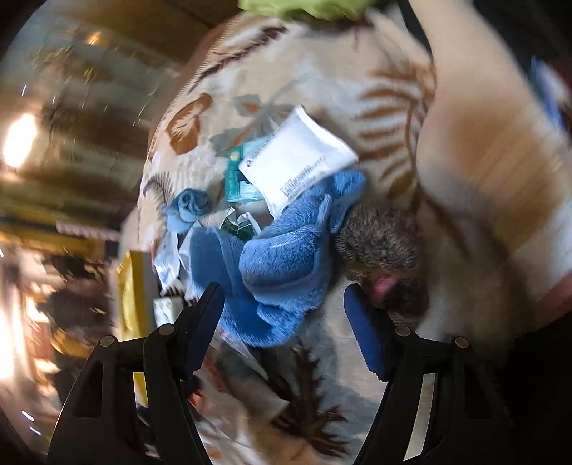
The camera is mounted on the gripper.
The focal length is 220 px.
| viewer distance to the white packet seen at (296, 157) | 150 millimeters |
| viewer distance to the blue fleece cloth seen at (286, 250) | 111 millimeters |
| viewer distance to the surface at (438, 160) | 102 millimeters |
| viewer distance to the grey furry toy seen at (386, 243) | 93 millimeters |
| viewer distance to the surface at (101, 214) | 1857 millimeters |
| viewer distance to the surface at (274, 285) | 116 millimeters |
